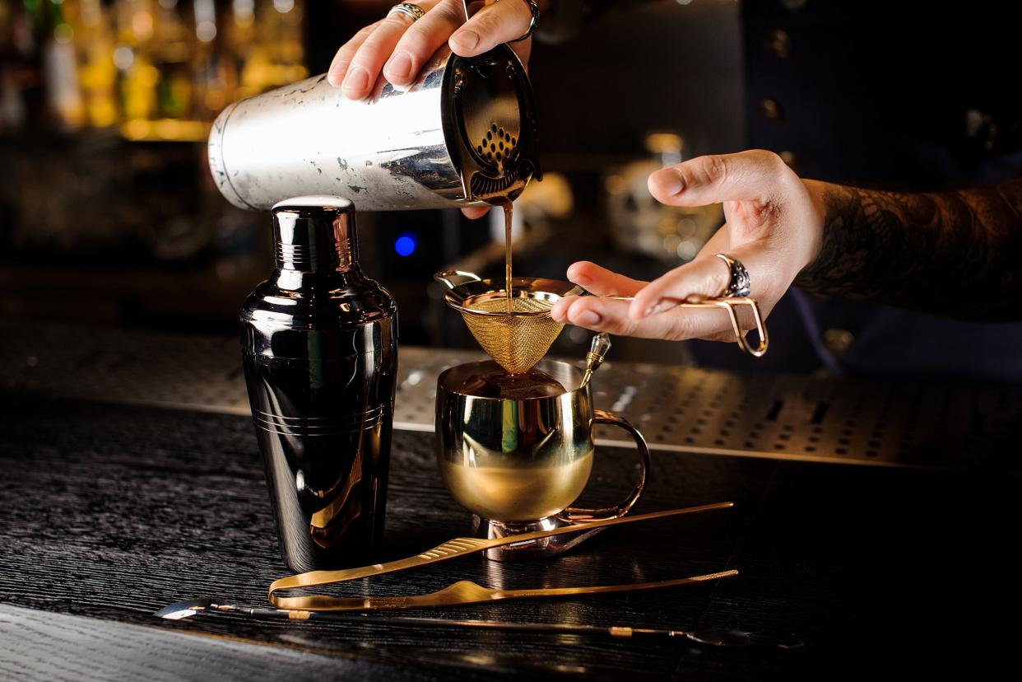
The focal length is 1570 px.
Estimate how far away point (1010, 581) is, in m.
0.874
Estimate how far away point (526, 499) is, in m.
0.879
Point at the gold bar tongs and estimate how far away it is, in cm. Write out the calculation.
Location: (469, 588)
Opposite edges: (269, 596), (731, 506)
Span in pixels = √((731 − 269)² + (596 − 506)²) = 471 px
Actual span ≈ 25.6 cm
Depth = focal length × actual span / span in pixels = 1570 × 25.6 / 471 = 85.3 cm
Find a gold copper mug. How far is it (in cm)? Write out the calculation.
Location: (524, 450)
Opposite edges: (457, 366), (592, 534)
Span in pixels = √((592 − 457)² + (534 − 366)²) = 216 px
Actual span ≈ 12.1 cm
Depth = focal length × actual span / span in pixels = 1570 × 12.1 / 216 = 87.9 cm
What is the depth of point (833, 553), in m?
0.910
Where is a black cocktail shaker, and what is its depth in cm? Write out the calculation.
Location: (323, 386)
Opposite edges: (313, 196), (329, 567)
Span in pixels = √((329 − 313)² + (567 − 196)²) = 371 px
Actual span ≈ 20.5 cm
Depth = focal length × actual span / span in pixels = 1570 × 20.5 / 371 = 86.8 cm
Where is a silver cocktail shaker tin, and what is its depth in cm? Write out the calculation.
Location: (383, 140)
Opposite edges: (211, 159), (533, 122)
Span in pixels = √((533 − 211)² + (159 − 122)²) = 324 px
Actual span ≈ 19.6 cm
Depth = focal length × actual span / span in pixels = 1570 × 19.6 / 324 = 95.0 cm
